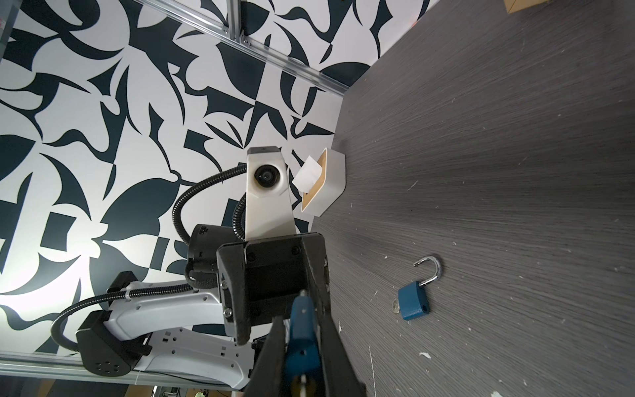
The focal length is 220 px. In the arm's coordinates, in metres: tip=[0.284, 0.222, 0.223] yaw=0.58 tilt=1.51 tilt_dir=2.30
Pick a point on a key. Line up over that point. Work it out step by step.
Key: pixel (396, 306)
Spot straight below the gripper: (602, 392)
Error right in the picture ≈ -0.138 m
Error up in the picture ≈ 0.126 m
Picture right, in the arm's axes = (cos(yaw), sin(yaw)) = (cos(0.58), sin(0.58)) = (0.836, 0.548)
Picture up, in the arm's axes = (-sin(yaw), cos(yaw)) = (-0.548, 0.836)
Move = error right × picture right + error up × picture up = -0.138 × (0.836, 0.548) + 0.126 × (-0.548, 0.836) = (-0.184, 0.030) m
New position = tip + move = (0.284, 0.222) + (-0.184, 0.030) = (0.100, 0.252) m
Distance to move = √((-0.184)² + 0.030²) = 0.186 m
Lined up before moving (within 0.02 m)? 0.186 ≥ 0.02, so no
